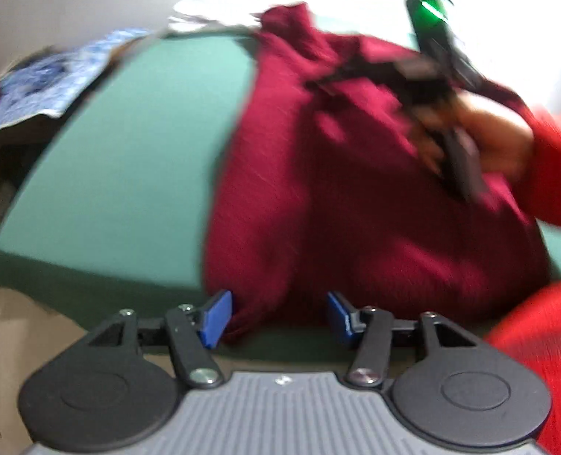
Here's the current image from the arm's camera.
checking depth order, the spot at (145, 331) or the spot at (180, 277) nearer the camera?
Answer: spot at (145, 331)
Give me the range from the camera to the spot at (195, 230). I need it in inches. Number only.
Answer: 8.1
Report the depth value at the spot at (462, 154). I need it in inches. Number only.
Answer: 7.3
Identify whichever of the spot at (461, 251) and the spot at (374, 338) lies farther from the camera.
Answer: spot at (461, 251)
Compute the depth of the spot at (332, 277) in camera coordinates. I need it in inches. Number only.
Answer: 7.1
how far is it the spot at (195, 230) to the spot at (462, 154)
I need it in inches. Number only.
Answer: 9.0
